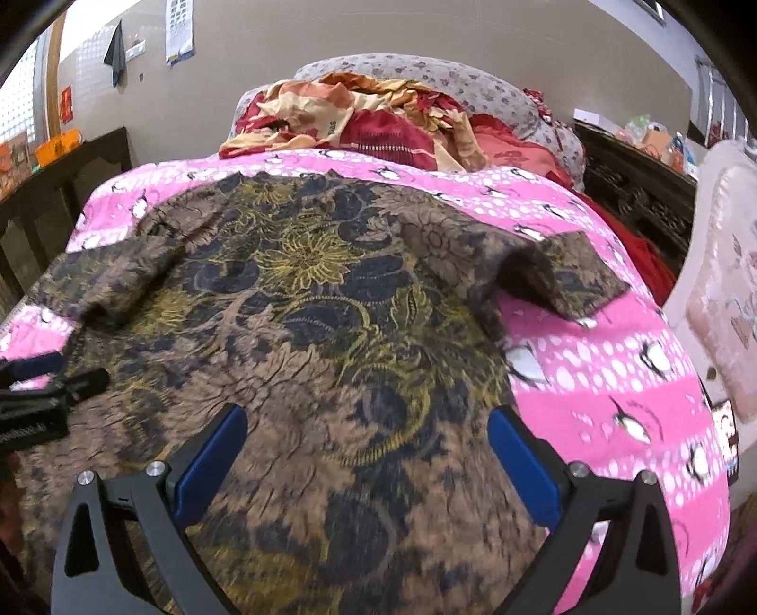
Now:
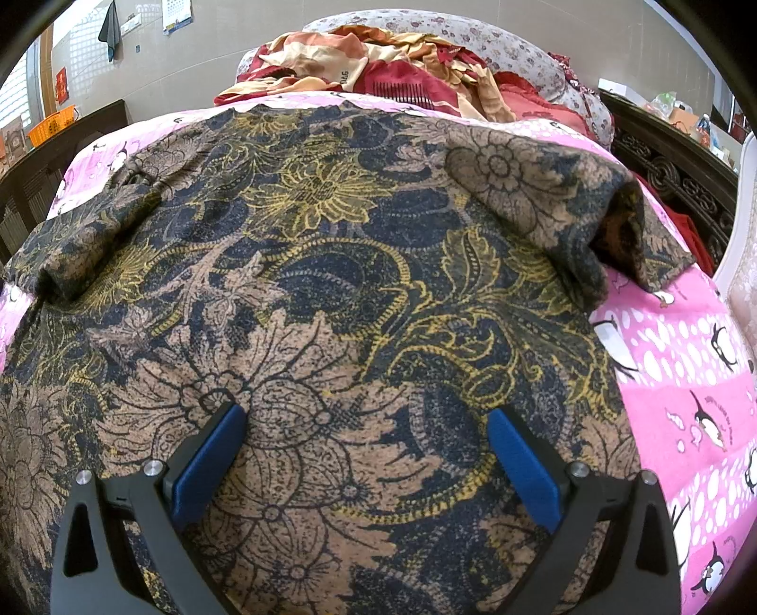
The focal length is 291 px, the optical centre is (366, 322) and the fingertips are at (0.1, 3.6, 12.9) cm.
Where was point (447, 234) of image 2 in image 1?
[396, 291]
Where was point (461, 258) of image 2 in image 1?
[404, 308]
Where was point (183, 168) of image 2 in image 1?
[202, 226]
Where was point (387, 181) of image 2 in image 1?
[358, 250]
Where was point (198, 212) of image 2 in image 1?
[222, 270]
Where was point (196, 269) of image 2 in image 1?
[225, 313]
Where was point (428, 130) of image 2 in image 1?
[392, 201]
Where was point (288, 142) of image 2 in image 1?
[286, 212]
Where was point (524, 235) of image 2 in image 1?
[452, 288]
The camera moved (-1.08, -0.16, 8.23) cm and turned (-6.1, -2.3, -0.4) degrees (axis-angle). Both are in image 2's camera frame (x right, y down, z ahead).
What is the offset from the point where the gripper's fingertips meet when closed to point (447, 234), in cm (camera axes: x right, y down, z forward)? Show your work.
Same point in image 1: (396, 291)
Lens distortion: too large to triangulate
Depth ≈ 15.9 cm
Right of the camera ≈ 4.7 cm
Down from the camera ≈ -5.1 cm
From the fingertips = (right, down, depth) - fingertips = (4.7, -5.1, 15.9) - (0.1, 3.6, 12.9) = (4.6, -8.7, 3.0) cm
Between the fingers? no
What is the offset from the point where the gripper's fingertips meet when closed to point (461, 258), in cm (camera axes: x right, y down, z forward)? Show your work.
Same point in image 1: (404, 308)
Lens distortion: too large to triangulate
Depth ≈ 14.9 cm
Right of the camera ≈ 5.1 cm
Down from the camera ≈ -3.5 cm
From the fingertips = (right, down, depth) - fingertips = (5.1, -3.5, 14.9) - (0.1, 3.6, 12.9) = (5.0, -7.1, 2.0) cm
Between the fingers? no
